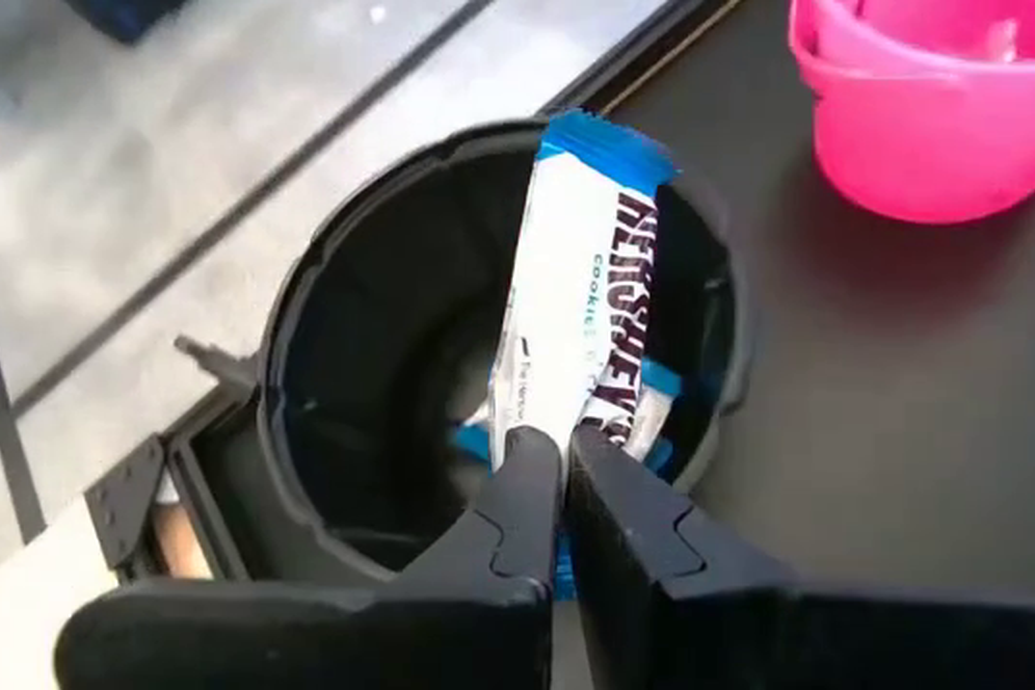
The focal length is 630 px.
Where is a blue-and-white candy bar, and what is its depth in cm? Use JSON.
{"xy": [584, 251], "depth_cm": 11.1}
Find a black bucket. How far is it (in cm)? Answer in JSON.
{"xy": [338, 386], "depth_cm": 27.5}
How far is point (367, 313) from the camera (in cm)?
28.6
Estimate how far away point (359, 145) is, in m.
1.72
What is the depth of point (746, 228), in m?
0.34
